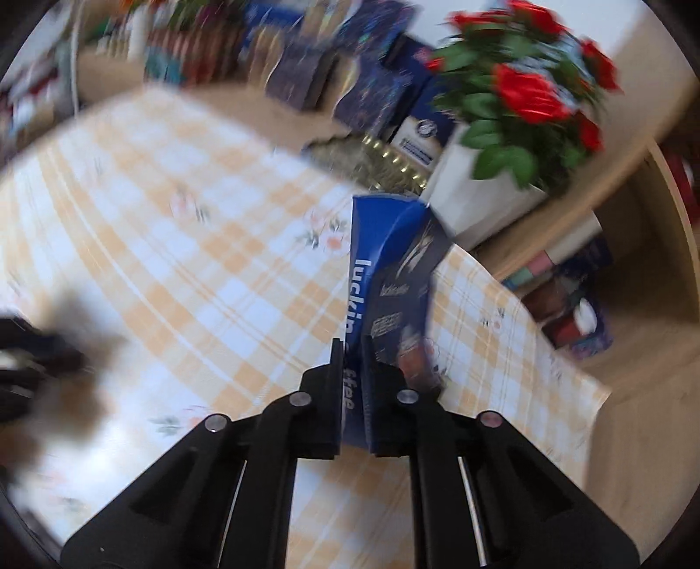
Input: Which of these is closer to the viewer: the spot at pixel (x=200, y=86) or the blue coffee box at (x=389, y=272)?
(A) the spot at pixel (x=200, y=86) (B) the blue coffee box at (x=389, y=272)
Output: (B)
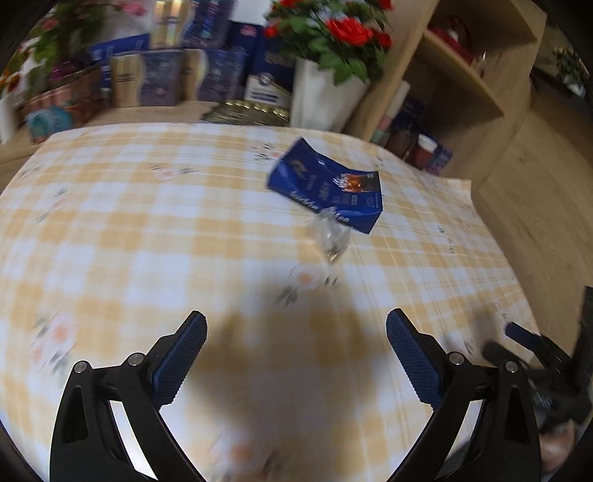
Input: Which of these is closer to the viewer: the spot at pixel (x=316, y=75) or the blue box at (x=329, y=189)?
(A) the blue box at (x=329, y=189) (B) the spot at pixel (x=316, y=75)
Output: (A)
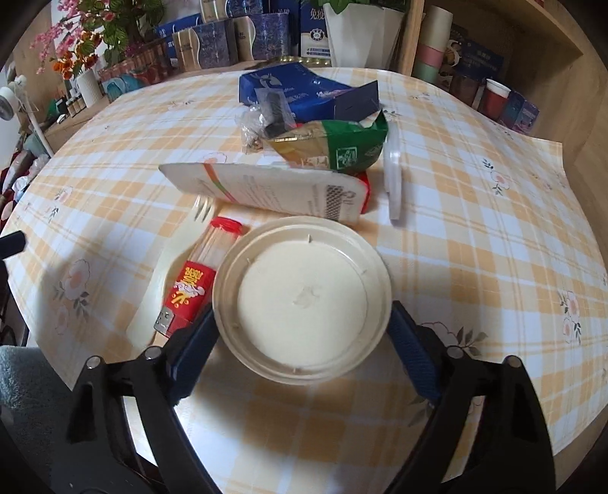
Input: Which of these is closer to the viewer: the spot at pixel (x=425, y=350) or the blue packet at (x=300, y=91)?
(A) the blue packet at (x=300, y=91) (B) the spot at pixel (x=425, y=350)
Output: (B)
